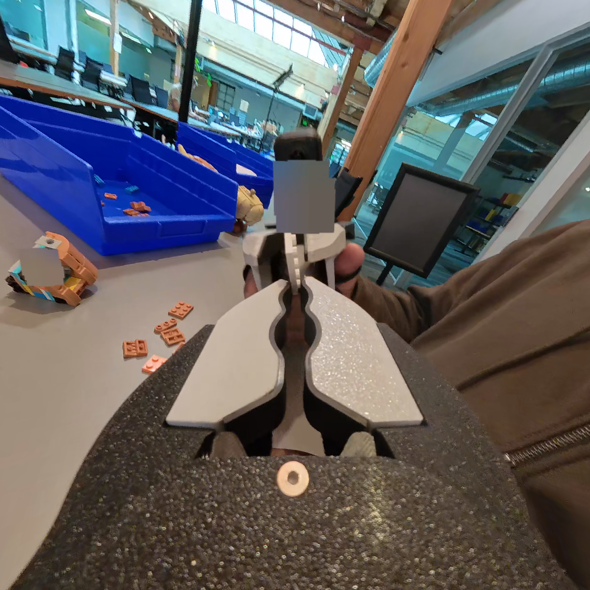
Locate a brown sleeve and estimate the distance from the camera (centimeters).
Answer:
(489, 309), 30.3 centimeters

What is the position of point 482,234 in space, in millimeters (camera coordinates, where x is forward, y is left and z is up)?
(3085, -2205, 696)

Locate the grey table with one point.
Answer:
[52, 394]

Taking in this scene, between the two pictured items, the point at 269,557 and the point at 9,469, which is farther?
the point at 9,469

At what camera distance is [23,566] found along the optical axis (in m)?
0.110

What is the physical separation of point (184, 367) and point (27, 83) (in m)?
2.556

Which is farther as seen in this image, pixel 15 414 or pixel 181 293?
pixel 181 293

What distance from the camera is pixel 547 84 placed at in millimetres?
2545

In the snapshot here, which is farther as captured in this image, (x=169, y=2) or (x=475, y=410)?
(x=169, y=2)

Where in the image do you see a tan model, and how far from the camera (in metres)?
(249,204), 0.496 metres

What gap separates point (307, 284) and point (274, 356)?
46mm

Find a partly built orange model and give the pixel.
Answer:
(75,275)

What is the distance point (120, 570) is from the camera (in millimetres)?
39

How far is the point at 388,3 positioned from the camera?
440.3 centimetres

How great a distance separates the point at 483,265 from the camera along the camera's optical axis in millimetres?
359

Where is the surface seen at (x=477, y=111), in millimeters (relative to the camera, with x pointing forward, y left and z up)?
(3568, -2452, 2455)

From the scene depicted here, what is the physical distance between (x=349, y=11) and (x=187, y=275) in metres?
6.642

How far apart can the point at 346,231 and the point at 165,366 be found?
0.158 meters

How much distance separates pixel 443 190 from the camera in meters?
0.822

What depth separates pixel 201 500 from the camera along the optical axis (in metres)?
0.046

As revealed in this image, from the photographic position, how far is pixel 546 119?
104.76 inches
